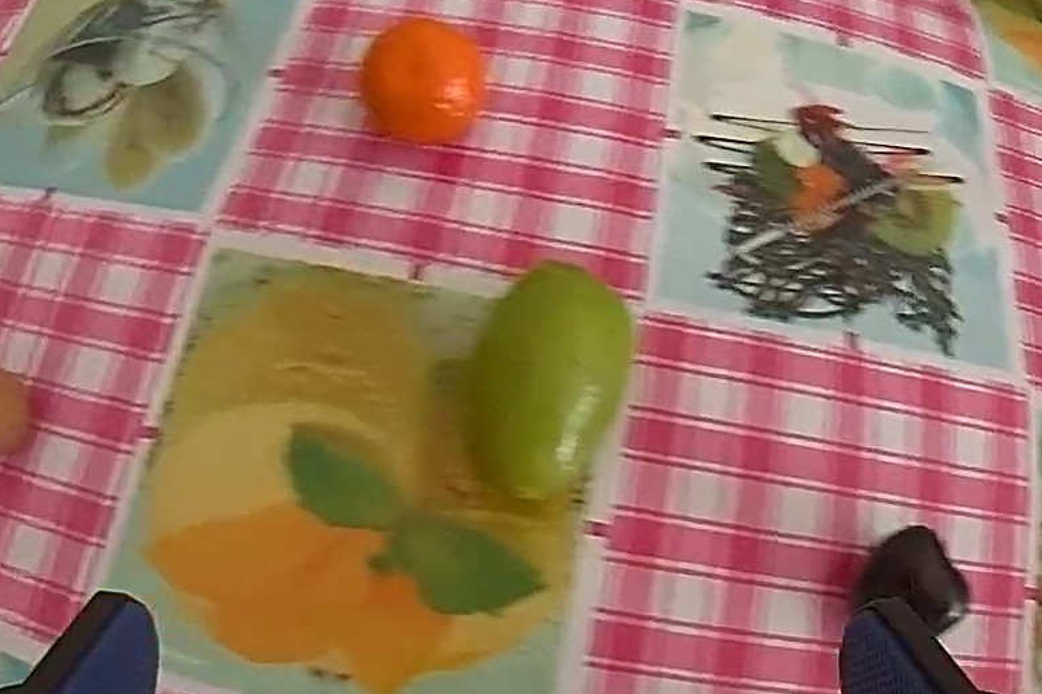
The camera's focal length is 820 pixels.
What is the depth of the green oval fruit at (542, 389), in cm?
18.6
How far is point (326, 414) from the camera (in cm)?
20.6
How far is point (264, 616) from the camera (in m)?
0.19
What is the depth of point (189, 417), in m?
0.20
